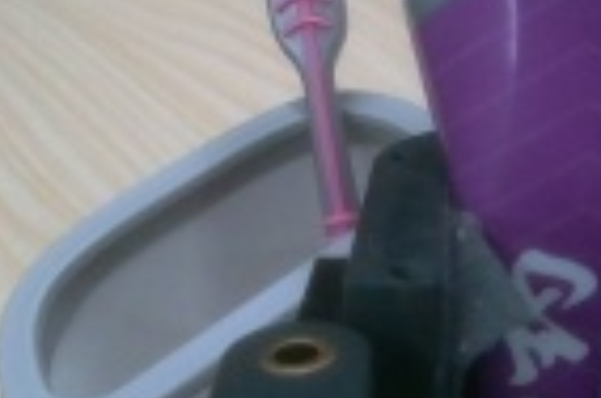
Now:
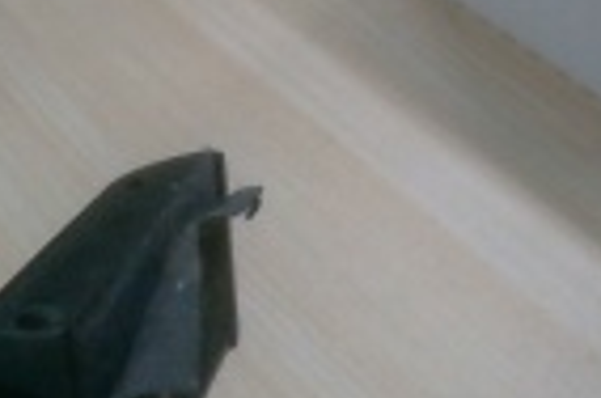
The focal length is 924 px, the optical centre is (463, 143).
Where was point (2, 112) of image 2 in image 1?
out of view
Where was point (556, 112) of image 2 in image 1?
out of view
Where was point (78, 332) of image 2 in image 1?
on the gripper
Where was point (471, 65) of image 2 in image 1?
out of view
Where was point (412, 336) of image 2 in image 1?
out of view
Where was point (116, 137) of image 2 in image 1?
out of view
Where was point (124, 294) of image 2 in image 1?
on the gripper
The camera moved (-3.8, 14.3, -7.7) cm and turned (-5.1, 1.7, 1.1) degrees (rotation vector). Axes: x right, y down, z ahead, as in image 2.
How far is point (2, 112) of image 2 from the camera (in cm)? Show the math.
In image 1: out of view, so can't triangulate
Depth by eye ≈ 28.4 cm
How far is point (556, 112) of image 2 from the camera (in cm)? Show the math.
In image 1: out of view, so can't triangulate
Depth by eye ≈ 25.5 cm
